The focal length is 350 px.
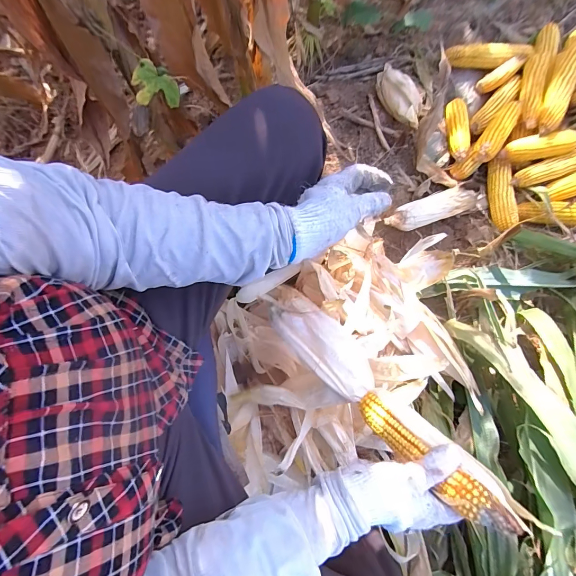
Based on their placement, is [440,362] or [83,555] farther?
[440,362]

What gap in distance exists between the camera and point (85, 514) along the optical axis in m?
0.218

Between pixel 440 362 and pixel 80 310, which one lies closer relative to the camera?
pixel 80 310

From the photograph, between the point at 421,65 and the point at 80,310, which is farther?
the point at 421,65

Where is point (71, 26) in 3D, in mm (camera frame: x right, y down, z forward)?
(-255, -308, 410)

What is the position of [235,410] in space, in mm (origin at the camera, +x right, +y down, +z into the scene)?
(-87, 204, 582)

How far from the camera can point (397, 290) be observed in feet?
2.478

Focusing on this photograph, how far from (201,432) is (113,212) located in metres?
0.290

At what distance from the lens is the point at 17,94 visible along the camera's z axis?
0.976m

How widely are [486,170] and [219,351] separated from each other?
79.2cm

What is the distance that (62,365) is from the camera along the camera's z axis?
0.223m

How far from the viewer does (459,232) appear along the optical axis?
884 mm

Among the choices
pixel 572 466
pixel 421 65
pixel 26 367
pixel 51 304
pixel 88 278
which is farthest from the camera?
pixel 421 65

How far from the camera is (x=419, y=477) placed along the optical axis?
36.0 cm

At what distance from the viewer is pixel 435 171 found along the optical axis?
871 millimetres

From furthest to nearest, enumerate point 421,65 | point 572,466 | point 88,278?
point 421,65
point 572,466
point 88,278

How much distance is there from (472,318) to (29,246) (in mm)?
841

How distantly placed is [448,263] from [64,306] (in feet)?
2.232

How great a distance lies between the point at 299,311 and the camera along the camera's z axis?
555 mm

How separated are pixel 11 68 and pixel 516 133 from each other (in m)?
1.440

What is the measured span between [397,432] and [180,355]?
0.281 metres

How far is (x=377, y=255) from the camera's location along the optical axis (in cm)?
73.9

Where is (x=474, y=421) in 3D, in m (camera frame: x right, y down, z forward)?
(0.358, 0.256, 0.670)
